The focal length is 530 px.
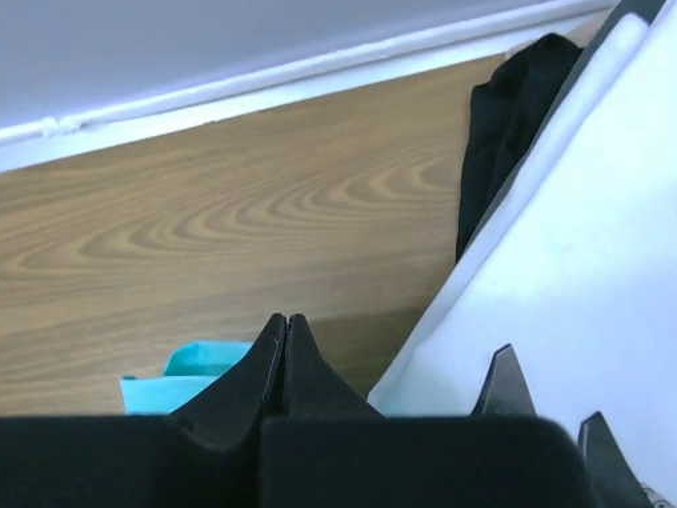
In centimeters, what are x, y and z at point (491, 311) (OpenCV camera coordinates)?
(5.0, 1.9, 17.4)

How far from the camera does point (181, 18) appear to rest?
0.862ft

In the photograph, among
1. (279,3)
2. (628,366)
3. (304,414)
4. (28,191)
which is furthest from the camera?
(28,191)

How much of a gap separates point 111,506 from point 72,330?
1.069ft

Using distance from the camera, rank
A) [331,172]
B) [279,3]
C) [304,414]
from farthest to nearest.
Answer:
1. [331,172]
2. [279,3]
3. [304,414]

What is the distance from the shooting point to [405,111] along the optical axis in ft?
0.973

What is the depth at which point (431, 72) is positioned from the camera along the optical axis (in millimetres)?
297

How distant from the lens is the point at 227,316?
0.300 meters

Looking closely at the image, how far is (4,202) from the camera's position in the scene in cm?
33.7

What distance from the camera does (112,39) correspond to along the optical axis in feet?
0.888

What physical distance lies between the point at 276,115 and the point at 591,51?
16.6cm

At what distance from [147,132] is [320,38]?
0.123 m

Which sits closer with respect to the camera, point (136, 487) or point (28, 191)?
point (136, 487)

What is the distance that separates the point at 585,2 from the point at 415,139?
11.2 centimetres

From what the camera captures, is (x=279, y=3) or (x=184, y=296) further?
(x=184, y=296)

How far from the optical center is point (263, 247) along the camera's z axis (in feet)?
0.989

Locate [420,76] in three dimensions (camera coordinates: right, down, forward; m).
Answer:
(0.046, -0.100, 0.298)

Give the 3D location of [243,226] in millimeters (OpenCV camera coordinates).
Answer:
(-56, -16, 305)

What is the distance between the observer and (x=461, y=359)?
0.171m

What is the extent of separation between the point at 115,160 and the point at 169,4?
11.4 cm

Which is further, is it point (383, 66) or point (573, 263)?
point (383, 66)

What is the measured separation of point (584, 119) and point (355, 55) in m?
0.151

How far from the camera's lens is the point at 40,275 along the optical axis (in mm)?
325
